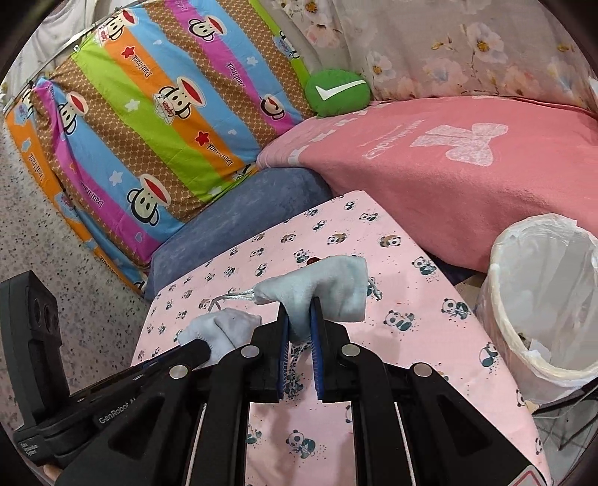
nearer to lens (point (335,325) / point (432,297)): Point (335,325).
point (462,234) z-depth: 38.0 centimetres.
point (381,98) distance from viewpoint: 97.2 centimetres.
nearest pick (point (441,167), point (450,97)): Point (441,167).
